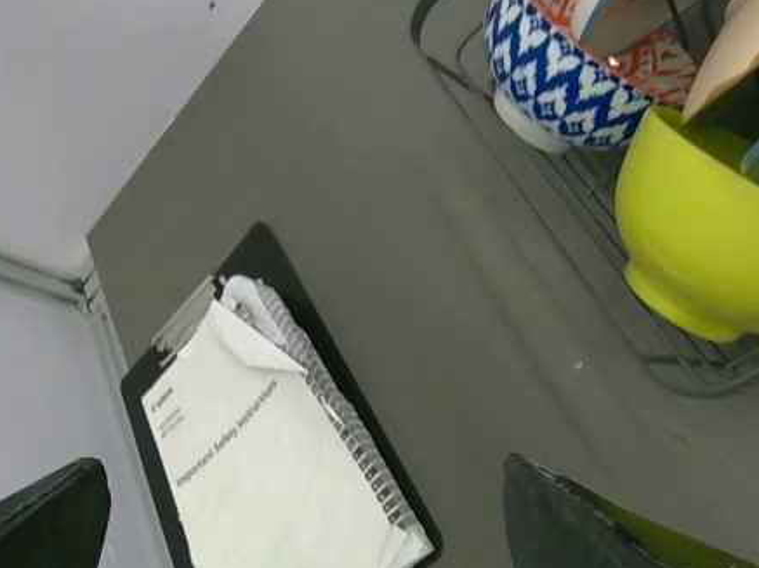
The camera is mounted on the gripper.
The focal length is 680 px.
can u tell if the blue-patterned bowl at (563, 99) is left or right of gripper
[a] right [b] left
a
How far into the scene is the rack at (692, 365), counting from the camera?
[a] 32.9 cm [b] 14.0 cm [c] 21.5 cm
a
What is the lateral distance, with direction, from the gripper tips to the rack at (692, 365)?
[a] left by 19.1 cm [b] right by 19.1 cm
b
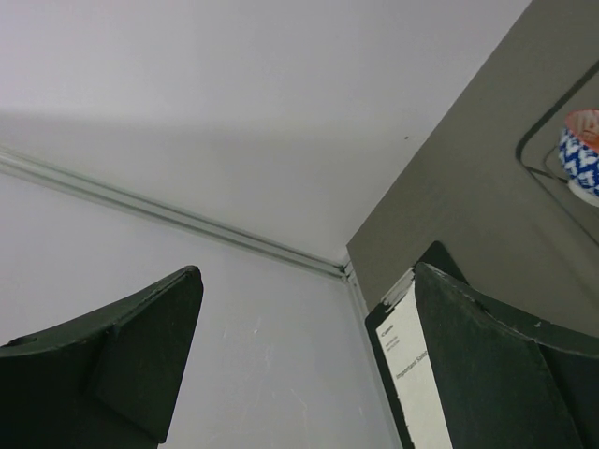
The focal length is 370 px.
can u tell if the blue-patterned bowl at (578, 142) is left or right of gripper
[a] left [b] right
b
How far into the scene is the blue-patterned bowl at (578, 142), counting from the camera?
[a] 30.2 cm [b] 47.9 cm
a
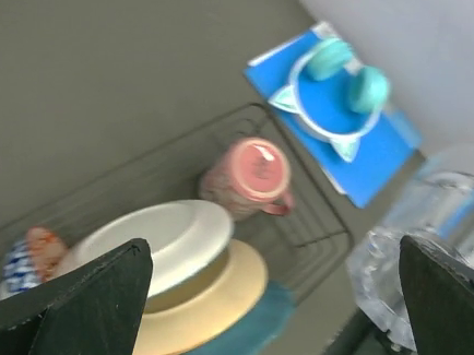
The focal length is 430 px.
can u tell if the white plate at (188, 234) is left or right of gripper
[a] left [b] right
a
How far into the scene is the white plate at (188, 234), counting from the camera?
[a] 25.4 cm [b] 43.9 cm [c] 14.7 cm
b
